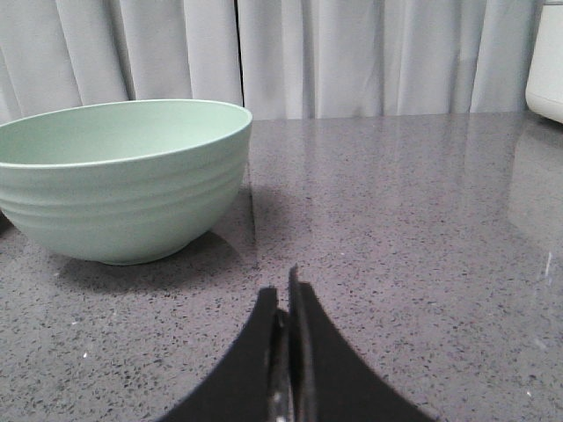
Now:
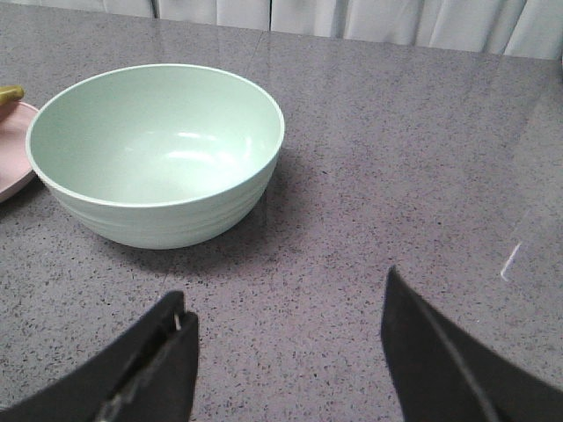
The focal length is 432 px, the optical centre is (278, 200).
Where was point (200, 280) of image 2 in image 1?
[167, 294]
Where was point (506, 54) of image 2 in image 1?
[472, 111]
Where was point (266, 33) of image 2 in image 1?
hidden
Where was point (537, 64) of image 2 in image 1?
[505, 114]
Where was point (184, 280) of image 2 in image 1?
[147, 295]
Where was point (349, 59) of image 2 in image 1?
[322, 128]
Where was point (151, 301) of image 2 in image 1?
[104, 318]
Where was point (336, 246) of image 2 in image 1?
[329, 250]
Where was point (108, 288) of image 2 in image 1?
[51, 313]
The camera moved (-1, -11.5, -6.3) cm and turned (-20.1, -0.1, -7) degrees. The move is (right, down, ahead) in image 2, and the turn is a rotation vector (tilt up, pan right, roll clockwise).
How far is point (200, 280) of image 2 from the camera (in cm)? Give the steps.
Same point in image 1: (167, 294)
Lens distortion: small
With the camera's turn undone = (167, 294) rotated by (20.1, 0.1, 7) degrees = (167, 127)
Parallax in y = 127 - 280 = -153 px
Pixels from centre = 127 - 200 = -73 px
Depth = (focal length × move down - pixels from centre × move ahead) / parallax = (432 × (-11.5) - (-73) × (-6.3)) / (-153) = (-4968 - 459.9) / (-153) = -5427.9 / (-153) = 35.5 cm
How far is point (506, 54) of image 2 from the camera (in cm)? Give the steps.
Same point in image 1: (472, 111)
Lens distortion: small
With the camera's turn undone = (472, 111) rotated by (20.1, 0.1, 7) degrees = (521, -37)
Parallax in y = -37 - 54 = -91 px
Pixels from centre = -37 - 200 = -237 px
Depth = (focal length × move down - pixels from centre × move ahead) / parallax = (432 × (-11.5) - (-237) × (-6.3)) / (-91) = (-4968 - 1493.1) / (-91) = -6461.1 / (-91) = 71.0 cm
